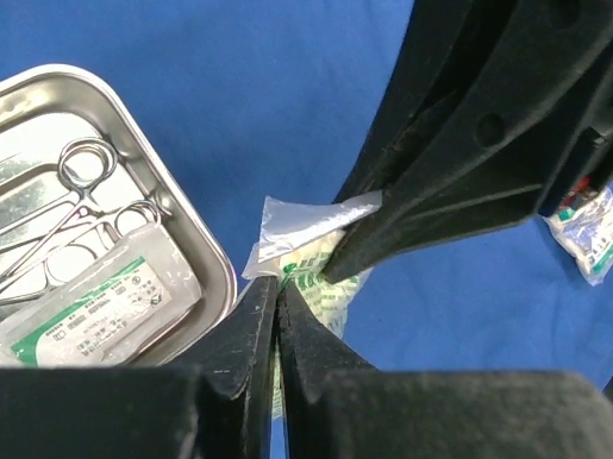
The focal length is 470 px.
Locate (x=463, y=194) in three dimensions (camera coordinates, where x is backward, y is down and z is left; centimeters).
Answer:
(-15.5, -1.1, -5.1)

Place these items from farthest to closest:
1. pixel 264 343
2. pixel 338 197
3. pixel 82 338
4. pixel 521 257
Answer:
pixel 521 257
pixel 82 338
pixel 338 197
pixel 264 343

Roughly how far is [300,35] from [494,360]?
0.30m

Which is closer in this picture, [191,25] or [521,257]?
[191,25]

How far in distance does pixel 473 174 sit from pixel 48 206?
21.5cm

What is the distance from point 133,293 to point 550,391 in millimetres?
251

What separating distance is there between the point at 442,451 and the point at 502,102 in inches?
4.15

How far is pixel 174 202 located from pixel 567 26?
0.20 metres

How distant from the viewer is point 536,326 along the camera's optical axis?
424 millimetres

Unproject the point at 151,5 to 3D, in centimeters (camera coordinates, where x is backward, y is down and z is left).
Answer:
(-29.0, -14.3, 9.8)

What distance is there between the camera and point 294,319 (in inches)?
4.19

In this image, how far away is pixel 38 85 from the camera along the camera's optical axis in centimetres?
22.0

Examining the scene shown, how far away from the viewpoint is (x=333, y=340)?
3.71 inches

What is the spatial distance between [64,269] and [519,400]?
0.853 ft

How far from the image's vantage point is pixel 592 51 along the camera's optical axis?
98mm

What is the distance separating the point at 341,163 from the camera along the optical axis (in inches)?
13.57

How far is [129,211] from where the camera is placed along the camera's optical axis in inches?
10.48

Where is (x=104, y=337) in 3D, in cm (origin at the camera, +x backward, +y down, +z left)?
(-24.5, 5.8, 10.9)

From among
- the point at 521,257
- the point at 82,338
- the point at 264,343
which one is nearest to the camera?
the point at 264,343

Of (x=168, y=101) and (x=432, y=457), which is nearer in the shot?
(x=432, y=457)

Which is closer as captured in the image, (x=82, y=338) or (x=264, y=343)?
(x=264, y=343)

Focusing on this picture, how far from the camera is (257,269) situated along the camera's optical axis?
14.0 cm

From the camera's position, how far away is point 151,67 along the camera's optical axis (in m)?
0.29
